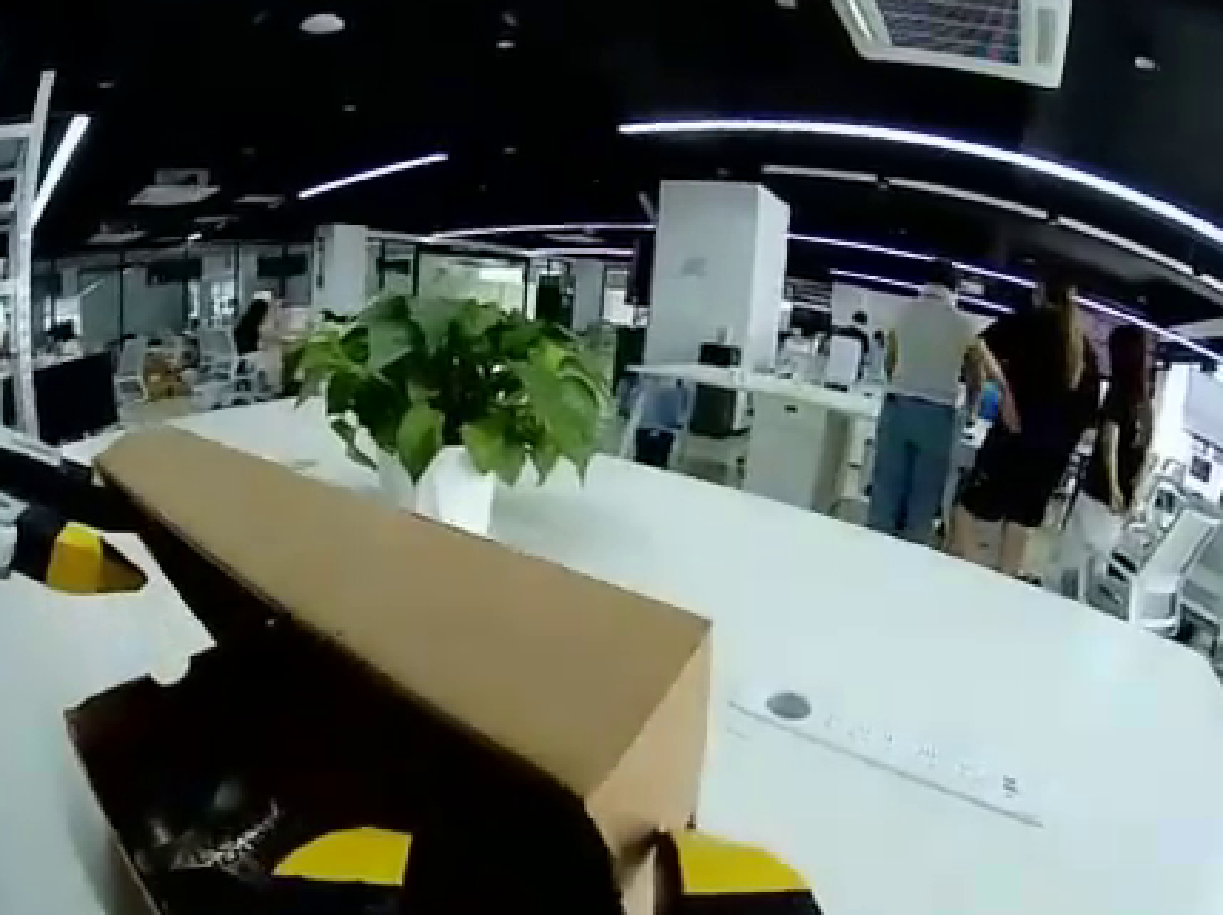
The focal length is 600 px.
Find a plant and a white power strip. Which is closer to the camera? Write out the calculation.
Plant: at (426, 377), depth ≈ 60.7 cm
White power strip: at (799, 714), depth ≈ 44.7 cm
Comparison: 44.7 < 60.7
Closer: white power strip
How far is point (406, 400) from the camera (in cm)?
61.3
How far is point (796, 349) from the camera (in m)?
4.869
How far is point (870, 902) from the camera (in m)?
0.271
